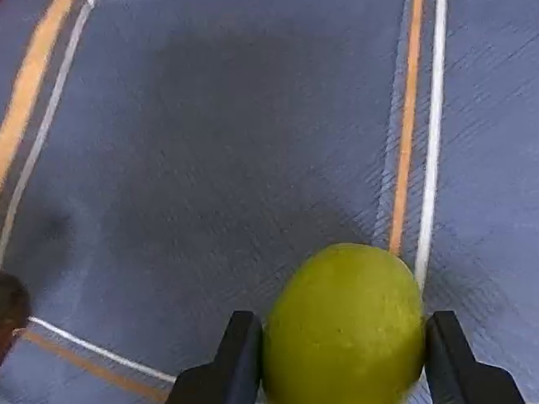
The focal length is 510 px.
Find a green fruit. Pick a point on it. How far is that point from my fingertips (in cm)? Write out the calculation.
Where the fingertips would meet: pixel (342, 334), depth ~ 12.9 cm
Green fruit: pixel (342, 337), depth ~ 10.3 cm
Ahead = object depth - fingertip depth = 10.3 - 12.9 = -2.6 cm
Right of the fingertips ~ 0.0 cm
Down from the fingertips ~ -0.7 cm
Distance = sqrt(ahead**2 + right**2 + down**2) = sqrt((-2.6)**2 + 0.0**2 + (-0.7)**2) = 2.7 cm
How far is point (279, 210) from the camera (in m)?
0.177
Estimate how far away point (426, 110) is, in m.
0.175
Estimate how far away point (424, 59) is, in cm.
18.2
